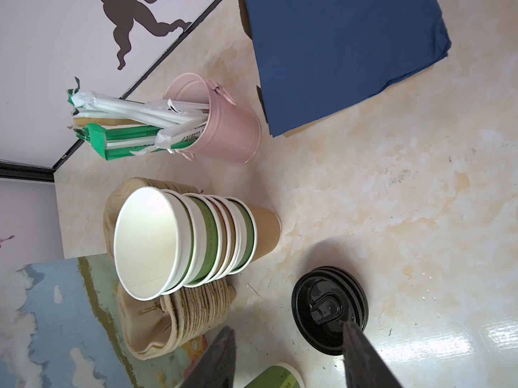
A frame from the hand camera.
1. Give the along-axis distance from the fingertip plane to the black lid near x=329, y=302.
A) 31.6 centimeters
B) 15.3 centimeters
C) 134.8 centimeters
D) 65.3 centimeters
B
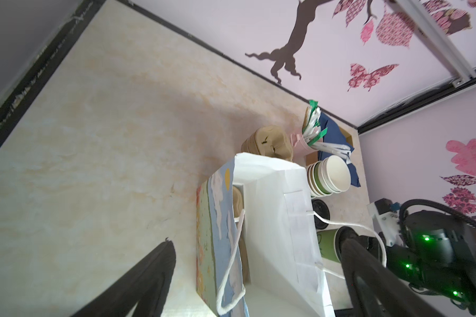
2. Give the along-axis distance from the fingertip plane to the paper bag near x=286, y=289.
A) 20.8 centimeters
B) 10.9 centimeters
B
